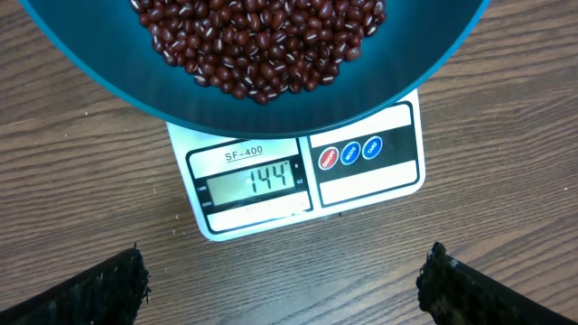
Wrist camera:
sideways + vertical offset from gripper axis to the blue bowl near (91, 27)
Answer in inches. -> Left 2.9 in and up 2.8 in
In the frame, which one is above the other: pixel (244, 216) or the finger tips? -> Pixel (244, 216)
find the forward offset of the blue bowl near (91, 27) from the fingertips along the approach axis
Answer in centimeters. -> 4.8 cm
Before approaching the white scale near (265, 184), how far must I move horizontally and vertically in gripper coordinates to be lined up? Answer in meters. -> Left 0.015 m and down 0.021 m
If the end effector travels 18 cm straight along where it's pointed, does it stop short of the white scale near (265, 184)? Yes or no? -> No
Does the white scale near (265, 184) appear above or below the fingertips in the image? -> Above
